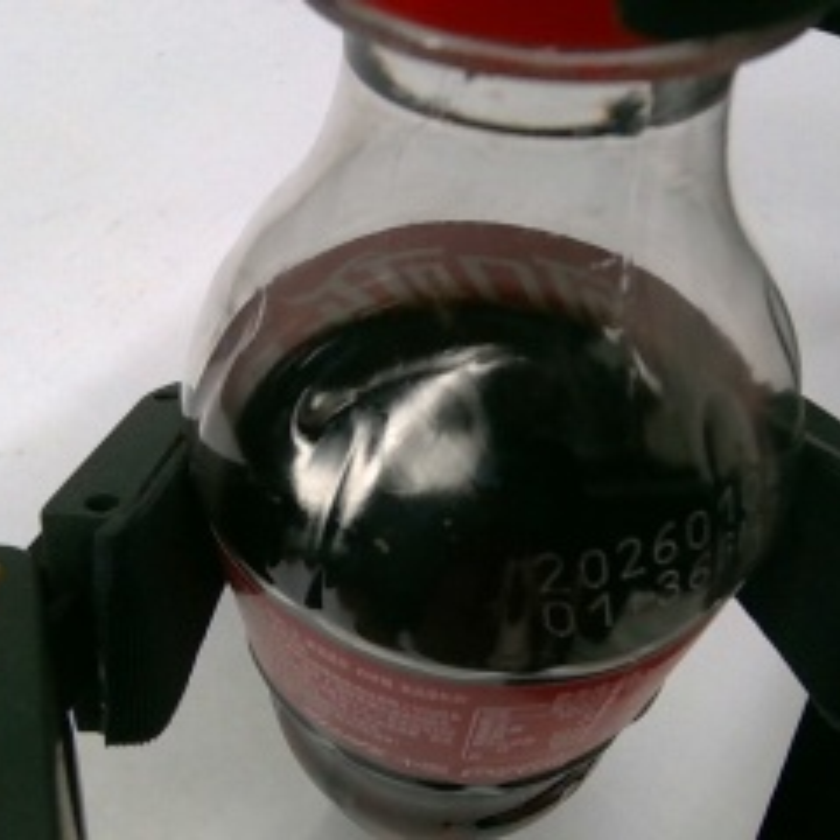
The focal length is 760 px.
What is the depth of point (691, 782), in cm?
18.5
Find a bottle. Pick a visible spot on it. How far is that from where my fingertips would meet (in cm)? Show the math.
Where the fingertips would meet: at (481, 433), depth ≈ 11.2 cm
Bottle: at (491, 393), depth ≈ 6.4 cm
Ahead = object depth - fingertip depth = 6.4 - 11.2 = -4.8 cm
Right of the fingertips ≈ -0.3 cm
Down from the fingertips ≈ -0.4 cm
Distance = sqrt(ahead^2 + right^2 + down^2) = sqrt((-4.8)^2 + (-0.3)^2 + (-0.4)^2) = 4.8 cm
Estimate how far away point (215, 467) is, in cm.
7.9
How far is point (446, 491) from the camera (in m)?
0.07
